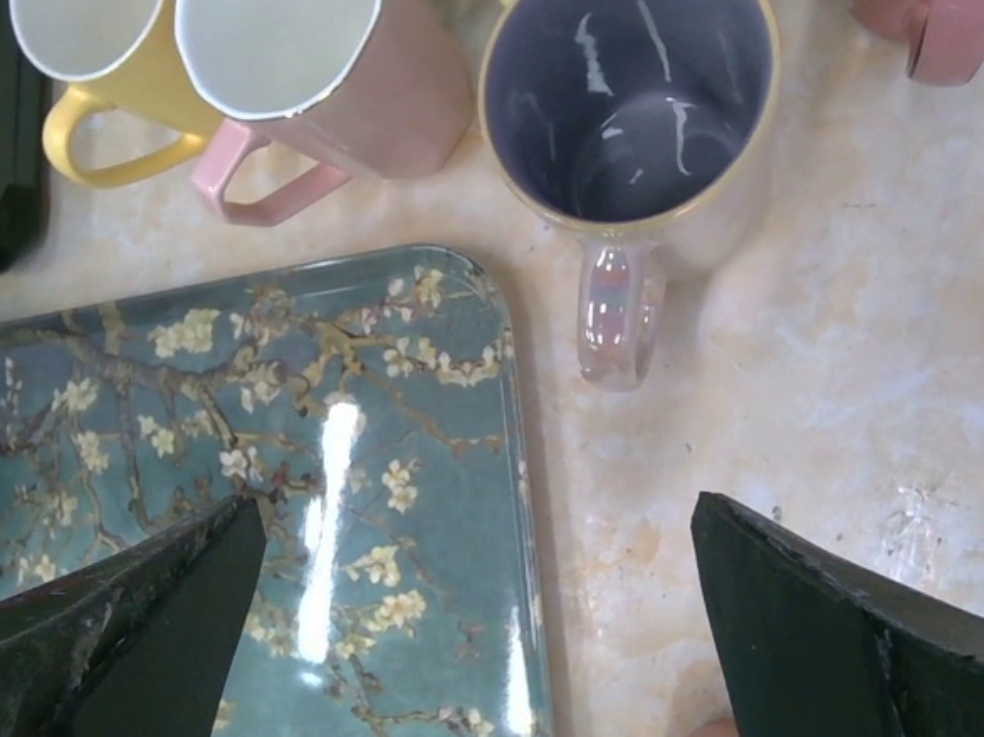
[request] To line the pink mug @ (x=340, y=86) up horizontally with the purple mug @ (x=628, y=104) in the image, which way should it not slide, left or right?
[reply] left
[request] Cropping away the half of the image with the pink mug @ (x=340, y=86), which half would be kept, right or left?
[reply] right
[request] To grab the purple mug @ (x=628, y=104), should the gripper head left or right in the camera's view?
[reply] right
